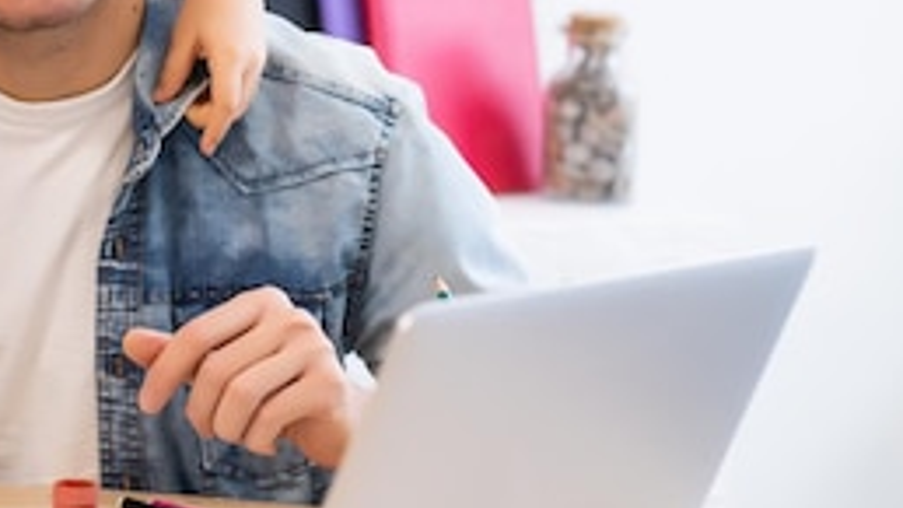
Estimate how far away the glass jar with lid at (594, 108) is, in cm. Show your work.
Opposite edges: (594, 12), (585, 202)
Physical size ≈ 22.9 cm
Apparent size = √((594 − 585)² + (202 − 12)²) = 190 px
Focal length ≈ 2730 px
Distance = focal length × physical size / apparent size = 2730 × 22.9 / 190 = 329.0 cm
